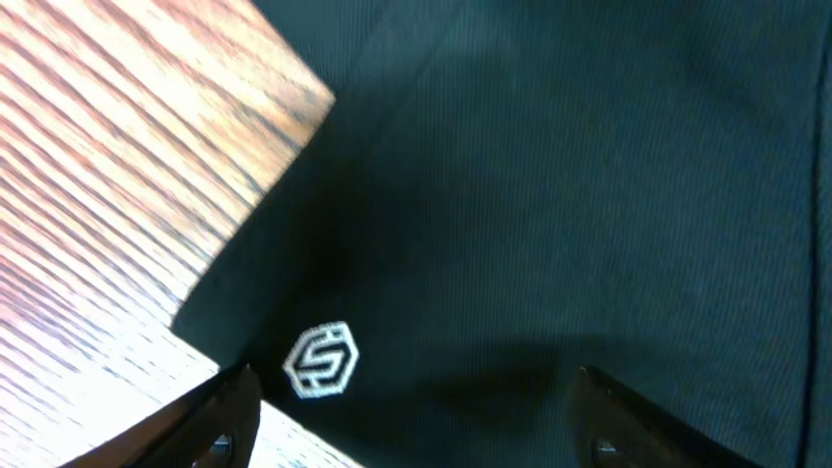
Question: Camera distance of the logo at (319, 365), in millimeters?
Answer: approximately 107 mm

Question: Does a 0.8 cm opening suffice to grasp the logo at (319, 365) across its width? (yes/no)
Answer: no

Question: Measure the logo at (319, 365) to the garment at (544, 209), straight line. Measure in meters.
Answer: approximately 0.070 m

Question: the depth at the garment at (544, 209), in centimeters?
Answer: approximately 10.7 cm

